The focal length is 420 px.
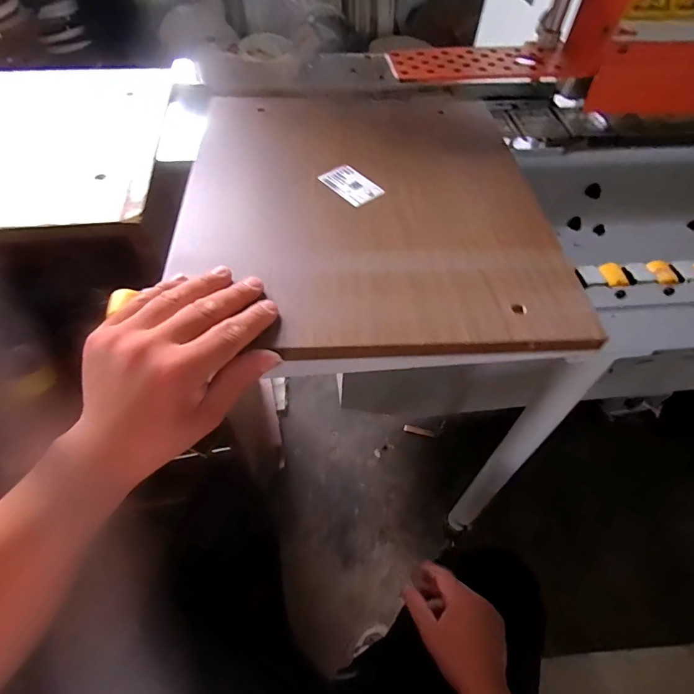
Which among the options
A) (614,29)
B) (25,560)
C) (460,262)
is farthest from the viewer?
(614,29)

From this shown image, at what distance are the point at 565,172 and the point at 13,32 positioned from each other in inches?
95.56

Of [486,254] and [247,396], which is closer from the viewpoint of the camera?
[486,254]

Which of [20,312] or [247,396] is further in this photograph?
[247,396]

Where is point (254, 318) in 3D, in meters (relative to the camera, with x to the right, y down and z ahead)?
(-0.067, -0.020, 0.301)

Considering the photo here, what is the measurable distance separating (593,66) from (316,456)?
3.390 ft

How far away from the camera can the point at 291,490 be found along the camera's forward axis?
1.138 meters

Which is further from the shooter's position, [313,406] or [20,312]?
[313,406]

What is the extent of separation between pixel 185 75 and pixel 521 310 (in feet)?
1.793

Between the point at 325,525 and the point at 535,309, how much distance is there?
948 millimetres

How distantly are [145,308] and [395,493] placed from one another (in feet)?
3.324

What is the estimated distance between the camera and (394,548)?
1.084m

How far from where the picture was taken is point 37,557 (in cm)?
27.6

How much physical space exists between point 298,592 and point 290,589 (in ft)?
0.071

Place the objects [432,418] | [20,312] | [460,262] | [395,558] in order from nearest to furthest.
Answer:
[460,262]
[20,312]
[395,558]
[432,418]

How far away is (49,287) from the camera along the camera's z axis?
0.882 m

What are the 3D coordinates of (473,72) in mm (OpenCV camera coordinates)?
(145, -312, 477)

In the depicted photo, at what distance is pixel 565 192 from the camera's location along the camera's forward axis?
60.1 cm

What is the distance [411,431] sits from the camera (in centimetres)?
126.9

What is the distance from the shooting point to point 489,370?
3.864 feet

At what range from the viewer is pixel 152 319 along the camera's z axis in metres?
0.286

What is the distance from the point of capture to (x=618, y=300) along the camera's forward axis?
0.395m

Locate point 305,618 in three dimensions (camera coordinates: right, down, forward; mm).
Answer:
(-101, 662, 1020)
